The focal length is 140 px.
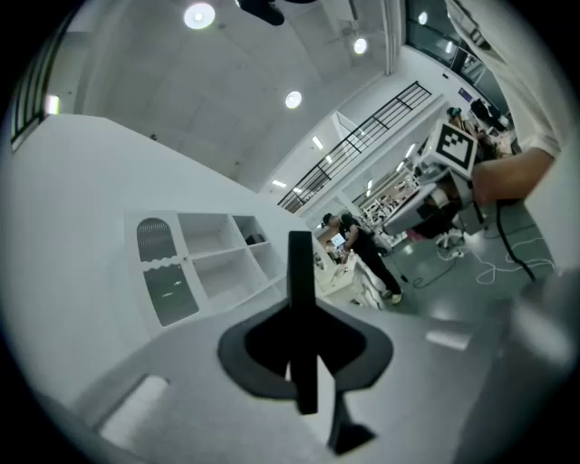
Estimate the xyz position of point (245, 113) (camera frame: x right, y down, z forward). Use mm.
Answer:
(-1462, -3579, 3245)

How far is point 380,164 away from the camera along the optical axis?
3745mm

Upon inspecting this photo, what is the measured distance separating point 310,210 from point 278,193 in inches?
65.76

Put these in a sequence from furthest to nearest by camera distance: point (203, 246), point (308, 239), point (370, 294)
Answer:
1. point (370, 294)
2. point (203, 246)
3. point (308, 239)

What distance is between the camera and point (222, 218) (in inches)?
40.29

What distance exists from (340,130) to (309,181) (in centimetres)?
247.0

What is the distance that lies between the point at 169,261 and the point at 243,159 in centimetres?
498.2

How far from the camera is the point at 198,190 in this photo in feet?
4.055

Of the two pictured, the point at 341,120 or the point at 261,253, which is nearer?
the point at 261,253

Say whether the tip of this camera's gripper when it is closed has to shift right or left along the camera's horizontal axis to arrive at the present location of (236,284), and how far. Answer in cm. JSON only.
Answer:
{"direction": "left", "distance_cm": 45.0}

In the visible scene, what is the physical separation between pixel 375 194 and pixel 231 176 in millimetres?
5166

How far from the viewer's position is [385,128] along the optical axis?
3.314 meters

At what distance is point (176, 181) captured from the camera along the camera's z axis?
1060 mm

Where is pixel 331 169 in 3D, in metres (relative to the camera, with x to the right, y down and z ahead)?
(1.337, -2.238, 4.518)

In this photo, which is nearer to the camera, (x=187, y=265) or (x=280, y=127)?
(x=187, y=265)

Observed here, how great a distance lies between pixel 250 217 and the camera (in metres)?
1.247

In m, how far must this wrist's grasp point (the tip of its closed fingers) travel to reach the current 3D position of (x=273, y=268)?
1.153

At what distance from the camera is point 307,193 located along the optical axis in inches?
182.67

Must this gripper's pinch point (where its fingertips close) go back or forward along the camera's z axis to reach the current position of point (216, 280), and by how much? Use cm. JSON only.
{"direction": "forward", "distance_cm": 76.9}

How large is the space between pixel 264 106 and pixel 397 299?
5774 mm

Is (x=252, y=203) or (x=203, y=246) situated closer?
(x=203, y=246)

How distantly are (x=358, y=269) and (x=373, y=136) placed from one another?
4.336 meters

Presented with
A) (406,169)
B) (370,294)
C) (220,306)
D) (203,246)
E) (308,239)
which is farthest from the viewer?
(406,169)

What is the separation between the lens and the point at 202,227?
954 mm

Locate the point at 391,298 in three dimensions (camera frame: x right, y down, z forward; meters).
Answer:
(1.632, 1.121, 1.874)

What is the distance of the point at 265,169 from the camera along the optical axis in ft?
15.123

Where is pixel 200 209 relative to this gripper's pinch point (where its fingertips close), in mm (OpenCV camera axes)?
(-877, -261, 1020)
